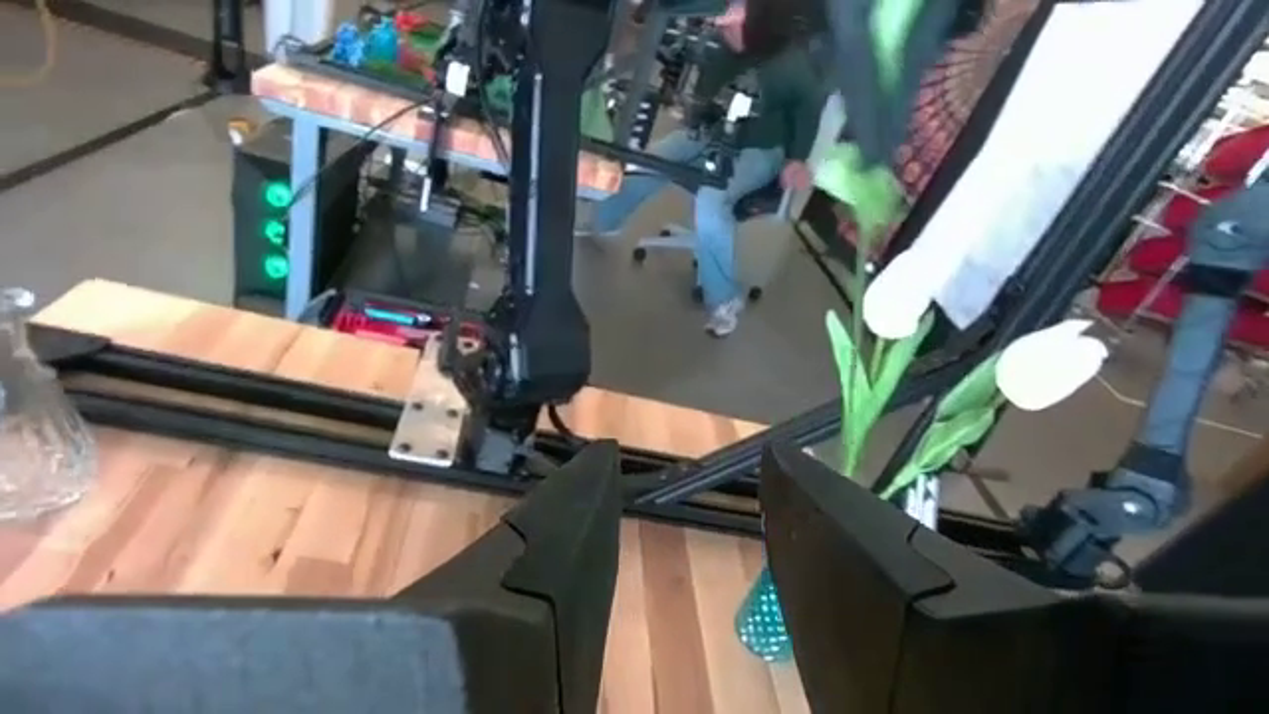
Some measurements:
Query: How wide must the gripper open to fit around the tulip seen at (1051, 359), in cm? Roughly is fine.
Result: About 3 cm across.
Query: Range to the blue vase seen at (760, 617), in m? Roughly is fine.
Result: Close to 0.49 m.
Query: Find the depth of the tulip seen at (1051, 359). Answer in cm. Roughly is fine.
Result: About 31 cm from the camera.
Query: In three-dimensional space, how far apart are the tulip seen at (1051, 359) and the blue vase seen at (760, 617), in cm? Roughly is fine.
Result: approx 29 cm
